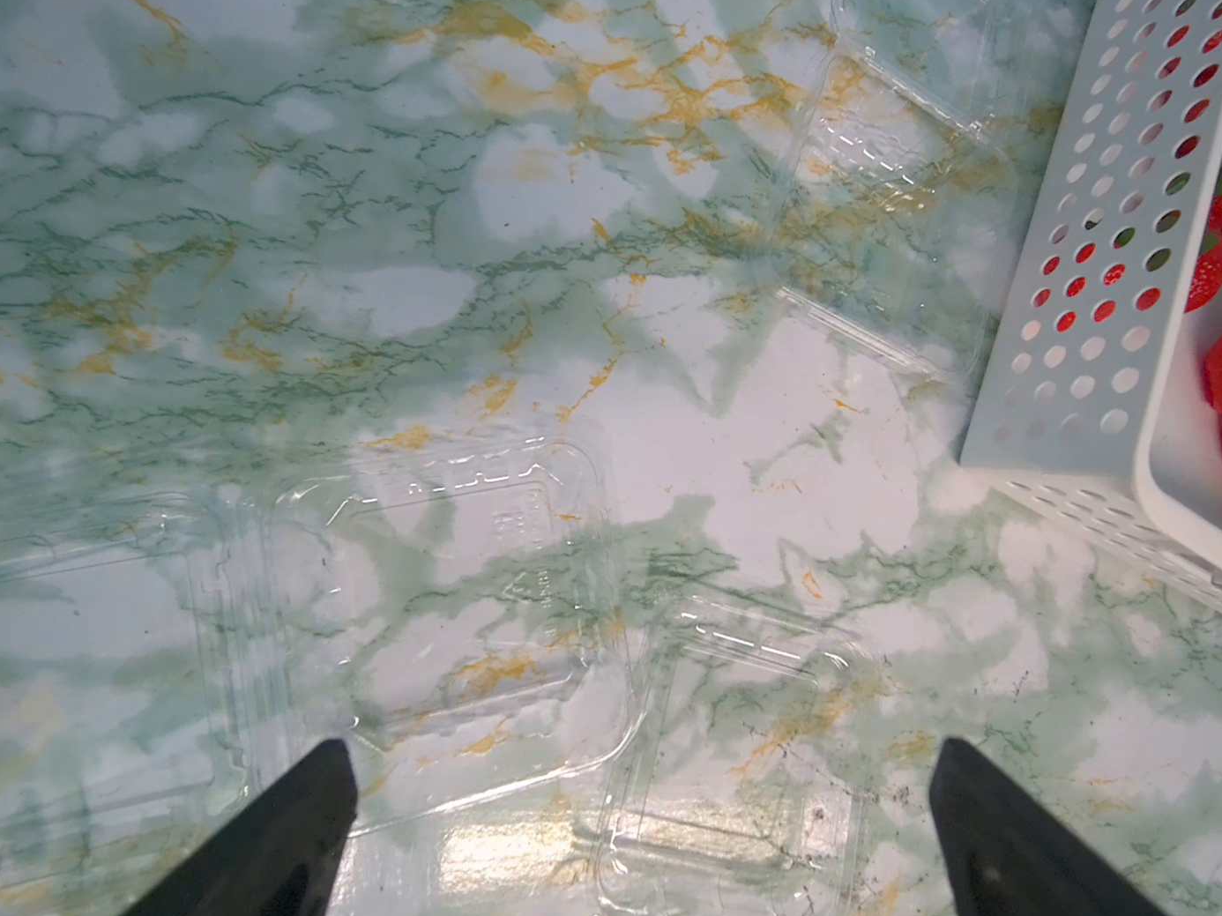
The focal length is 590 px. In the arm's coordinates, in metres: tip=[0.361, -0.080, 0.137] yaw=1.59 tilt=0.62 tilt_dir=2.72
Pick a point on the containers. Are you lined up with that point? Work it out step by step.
Containers: at (470, 599)
Where the gripper would land if it went straight down: (529, 617)
Gap right in the image ≈ -0.021 m
Gap up in the image ≈ 0.006 m
Image right, in the arm's axes = (cos(yaw), sin(yaw)) = (cos(1.59), sin(1.59)) = (-0.019, 1.000)
Image up, in the arm's axes = (-sin(yaw), cos(yaw)) = (-1.000, -0.019)
Move = gap right · image right + gap up · image up = -0.021 · (-0.019, 1.000) + 0.006 · (-1.000, -0.019) = (-0.006, -0.021) m
New position = tip + move = (0.361, -0.080) + (-0.006, -0.021) = (0.355, -0.101) m
Distance to move = √((-0.006)² + (-0.021)²) = 0.022 m
Lined up (within 0.02 m)? 0.022 ≥ 0.02, so no
